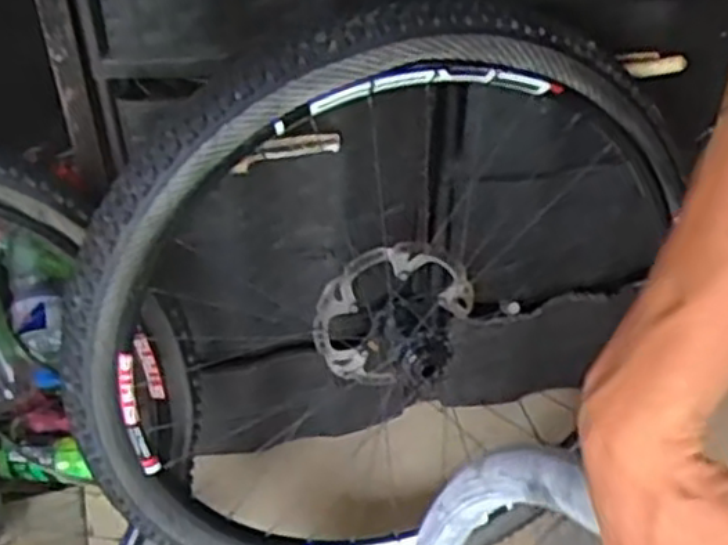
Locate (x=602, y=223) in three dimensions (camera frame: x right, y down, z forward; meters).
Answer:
(0.259, -0.054, 1.008)

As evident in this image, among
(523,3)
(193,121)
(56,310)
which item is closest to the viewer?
(193,121)

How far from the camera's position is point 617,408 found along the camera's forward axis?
408 mm

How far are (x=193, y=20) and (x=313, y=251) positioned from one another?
31.4 centimetres

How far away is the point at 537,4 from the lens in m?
0.850

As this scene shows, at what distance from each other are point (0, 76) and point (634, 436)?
102.1cm

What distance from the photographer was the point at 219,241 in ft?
3.042

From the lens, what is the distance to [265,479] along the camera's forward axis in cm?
116.2

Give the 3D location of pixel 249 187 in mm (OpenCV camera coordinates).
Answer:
(-109, -81, 874)

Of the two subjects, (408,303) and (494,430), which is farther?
(494,430)

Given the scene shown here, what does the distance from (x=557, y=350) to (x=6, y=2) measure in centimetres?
82.4

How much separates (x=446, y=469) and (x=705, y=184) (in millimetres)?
876

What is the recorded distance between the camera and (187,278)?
0.852 meters

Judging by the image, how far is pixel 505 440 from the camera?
124.4 cm

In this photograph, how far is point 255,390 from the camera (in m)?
1.121

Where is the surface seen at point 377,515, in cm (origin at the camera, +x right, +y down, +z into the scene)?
(1.6, 30.6, 117.4)

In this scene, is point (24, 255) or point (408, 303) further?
point (24, 255)

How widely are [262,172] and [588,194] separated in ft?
1.152

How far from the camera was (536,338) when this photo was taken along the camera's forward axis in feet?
4.063

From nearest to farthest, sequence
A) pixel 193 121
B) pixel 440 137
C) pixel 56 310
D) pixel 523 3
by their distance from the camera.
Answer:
1. pixel 193 121
2. pixel 523 3
3. pixel 440 137
4. pixel 56 310

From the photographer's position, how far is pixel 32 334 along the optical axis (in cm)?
113.3

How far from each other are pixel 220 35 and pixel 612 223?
47.4 cm

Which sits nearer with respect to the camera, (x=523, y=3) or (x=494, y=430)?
(x=523, y=3)
